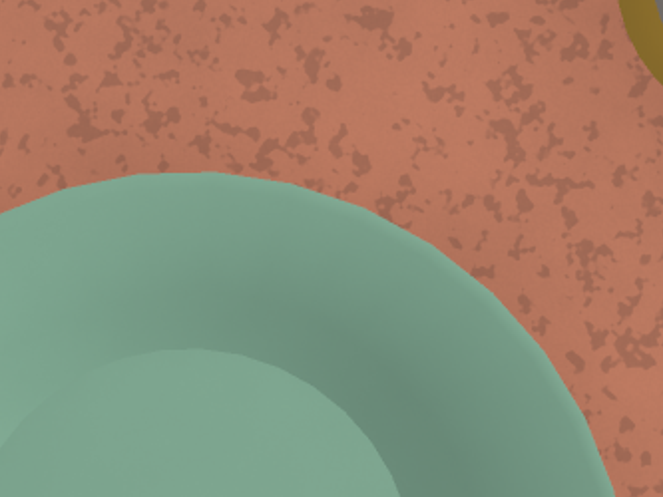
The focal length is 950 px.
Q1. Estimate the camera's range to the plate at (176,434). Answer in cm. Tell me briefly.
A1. Its depth is about 20.1 cm.

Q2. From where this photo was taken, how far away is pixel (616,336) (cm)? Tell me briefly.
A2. Roughly 21.9 cm.

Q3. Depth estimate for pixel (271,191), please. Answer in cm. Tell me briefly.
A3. Its depth is about 18.3 cm.

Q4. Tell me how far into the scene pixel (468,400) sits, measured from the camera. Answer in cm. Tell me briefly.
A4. 19.9 cm.

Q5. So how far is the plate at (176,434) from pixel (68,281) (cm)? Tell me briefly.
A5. Around 4.1 cm, point to point.

